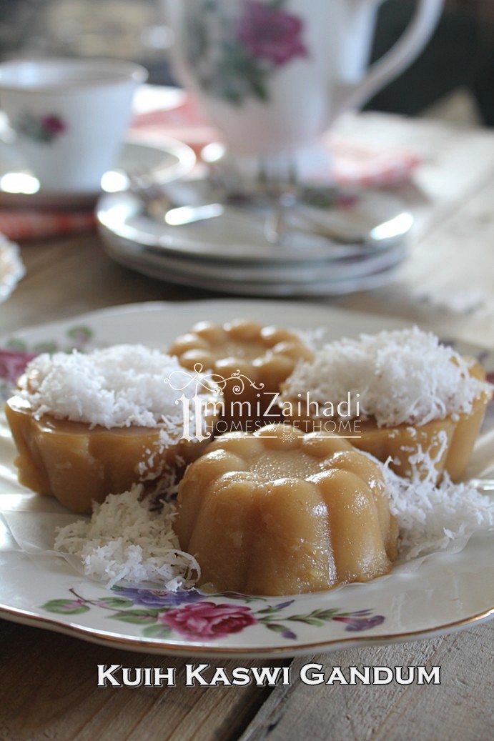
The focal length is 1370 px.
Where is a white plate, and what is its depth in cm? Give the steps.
Pixel: (248, 231)
Endpoints: (103, 231), (408, 231)
Size in pixels = 408 - 103 = 305 px
Physical size ~ 16.2 cm
Distance from the camera = focal length * physical size / size in pixels = 1370 * 16.2 / 305 = 72.8 cm
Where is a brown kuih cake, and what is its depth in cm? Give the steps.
Pixel: (284, 513)
Endpoints: (177, 501), (395, 524)
Size in pixels = sqrt((395 - 177)**2 + (524 - 501)**2) = 219 px
Physical size ~ 7.4 cm
Distance from the camera = focal length * physical size / size in pixels = 1370 * 7.4 / 219 = 46.3 cm
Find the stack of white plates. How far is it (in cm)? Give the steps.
Pixel: (252, 253)
Endpoints: (103, 241), (403, 253)
Size in pixels = sqrt((403 - 103)**2 + (253 - 241)**2) = 300 px
Physical size ~ 15.5 cm
Distance from the camera = focal length * physical size / size in pixels = 1370 * 15.5 / 300 = 70.8 cm
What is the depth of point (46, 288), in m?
0.73
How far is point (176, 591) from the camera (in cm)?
44.9
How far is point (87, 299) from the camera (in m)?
0.71
